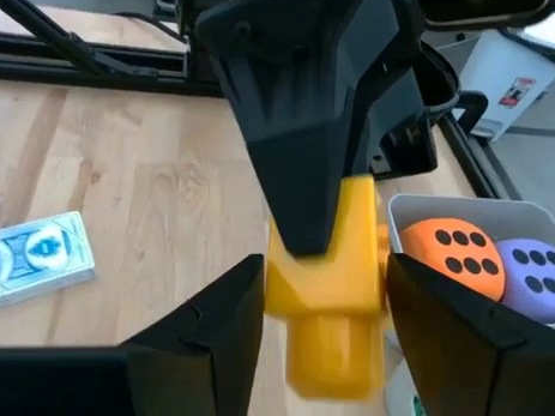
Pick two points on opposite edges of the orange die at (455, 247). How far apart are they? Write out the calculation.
Actual span ≈ 9.0 cm
Opposite edges: (413, 225), (504, 273)
Apparent span = √((504 - 413)² + (273 - 225)²) = 103 px
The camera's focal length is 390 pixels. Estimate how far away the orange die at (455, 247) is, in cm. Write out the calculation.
Distance = focal length · actual span / apparent span = 390 · 9.0 / 103 = 34.1 cm
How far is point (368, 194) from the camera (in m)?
0.109
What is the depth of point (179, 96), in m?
0.529
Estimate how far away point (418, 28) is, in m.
0.142
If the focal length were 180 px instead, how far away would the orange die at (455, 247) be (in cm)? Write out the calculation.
Distance = focal length · actual span / apparent span = 180 · 9.0 / 103 = 15.7 cm
